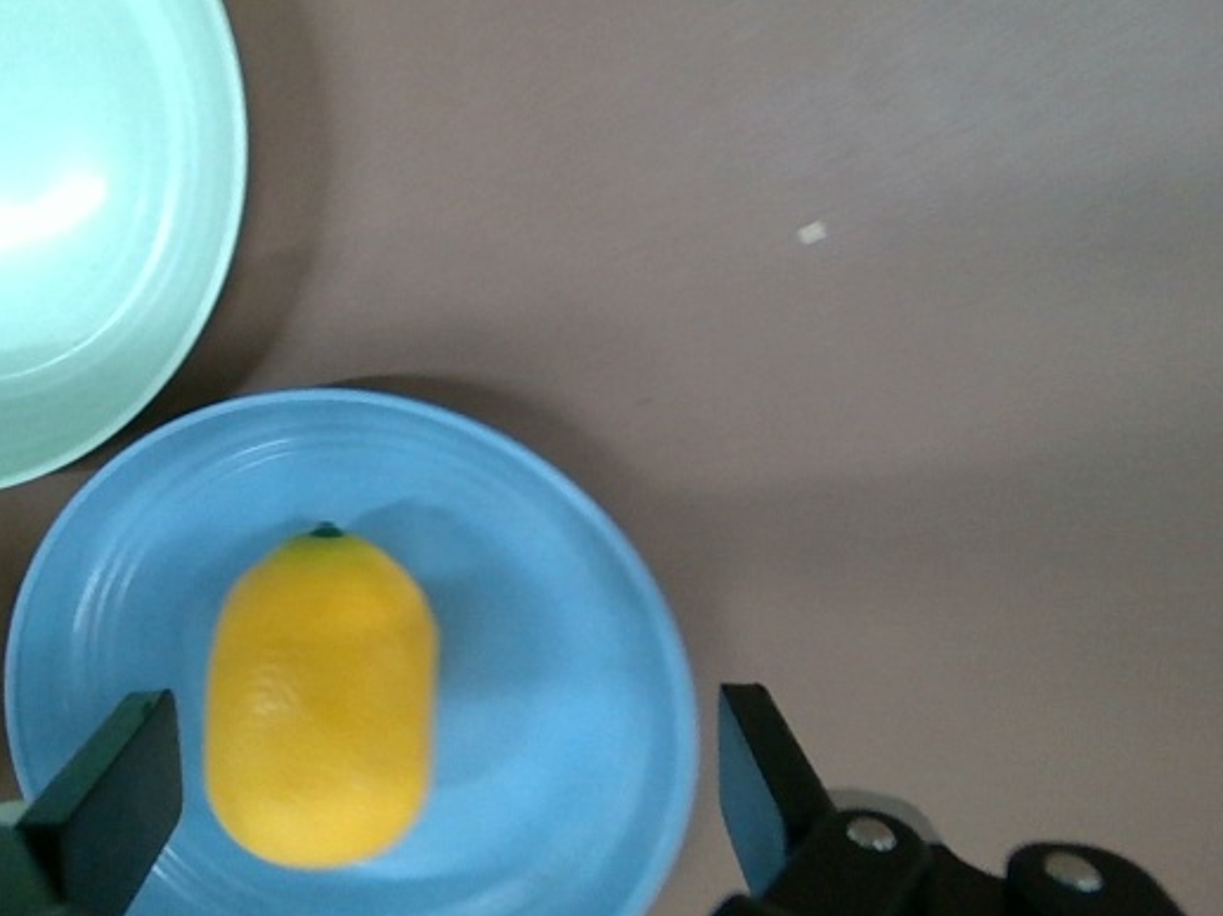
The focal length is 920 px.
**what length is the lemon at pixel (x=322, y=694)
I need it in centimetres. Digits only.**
8.2

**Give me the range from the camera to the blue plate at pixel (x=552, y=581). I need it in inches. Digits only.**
10.3

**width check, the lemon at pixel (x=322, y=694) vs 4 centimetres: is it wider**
yes

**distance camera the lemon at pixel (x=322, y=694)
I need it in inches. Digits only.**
8.6

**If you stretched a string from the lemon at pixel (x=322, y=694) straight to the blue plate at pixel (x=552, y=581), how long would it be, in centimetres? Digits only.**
7.3

